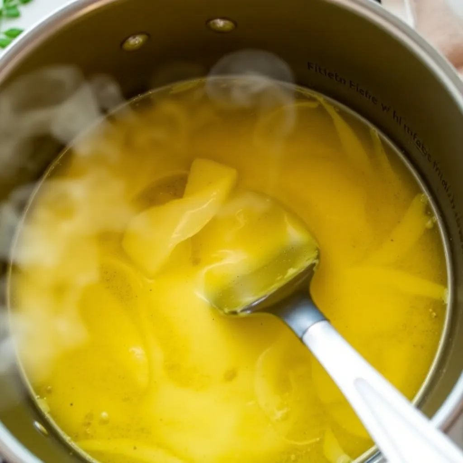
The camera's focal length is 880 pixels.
- If you measured the sliced potato at (177,215) with a tape, what would you get along its longest side?
[a] 6.8 centimetres [b] 1.8 centimetres [c] 0.9 centimetres [d] 3.5 centimetres
- a
- What length does the metal pot handle rivet at (221,25) have?
- 1.5 centimetres
- What's the depth of the metal pot handle rivet at (221,25) in this frame?
[a] 85.3 centimetres [b] 42.9 centimetres
- b
- distance from the sliced potato at (177,215) to the metal pot handle rivet at (221,25)?
[a] 15.4 centimetres [b] 9.6 centimetres
- b
- Camera distance of the sliced potato at (177,215)?
[a] 44.1 centimetres [b] 82.9 centimetres [c] 155.8 centimetres
- a
